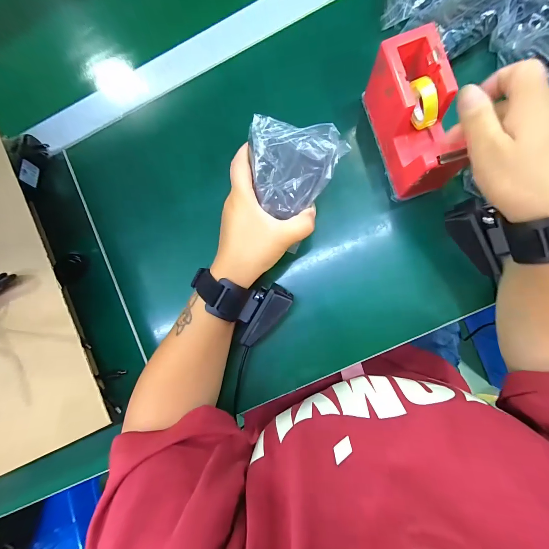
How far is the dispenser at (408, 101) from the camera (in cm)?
27.1
